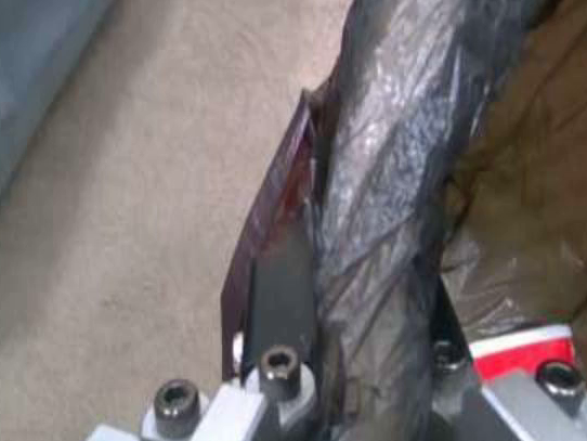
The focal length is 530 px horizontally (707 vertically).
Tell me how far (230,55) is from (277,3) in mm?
118

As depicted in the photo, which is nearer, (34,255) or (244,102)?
(34,255)

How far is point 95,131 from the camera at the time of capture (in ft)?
1.890

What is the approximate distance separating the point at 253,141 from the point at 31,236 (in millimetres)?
244

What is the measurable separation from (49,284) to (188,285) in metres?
0.125

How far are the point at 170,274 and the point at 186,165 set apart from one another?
11.0 centimetres

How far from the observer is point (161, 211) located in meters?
0.536

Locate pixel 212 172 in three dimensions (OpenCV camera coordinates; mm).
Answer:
(-88, -38, 573)

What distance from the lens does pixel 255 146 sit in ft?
1.977

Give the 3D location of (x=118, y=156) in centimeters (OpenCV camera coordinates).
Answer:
(-18.8, -5.1, 56.3)

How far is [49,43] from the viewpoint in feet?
1.225

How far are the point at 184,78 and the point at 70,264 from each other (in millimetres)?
232

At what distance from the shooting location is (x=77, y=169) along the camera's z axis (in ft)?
1.792

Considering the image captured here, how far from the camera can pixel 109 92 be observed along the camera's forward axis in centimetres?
61.0

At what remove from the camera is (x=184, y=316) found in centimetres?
48.2

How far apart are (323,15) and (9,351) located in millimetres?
517

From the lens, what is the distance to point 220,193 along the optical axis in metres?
0.561

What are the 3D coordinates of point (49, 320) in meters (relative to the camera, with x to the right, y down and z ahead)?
(-0.214, 0.066, 0.458)

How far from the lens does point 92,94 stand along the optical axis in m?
0.604
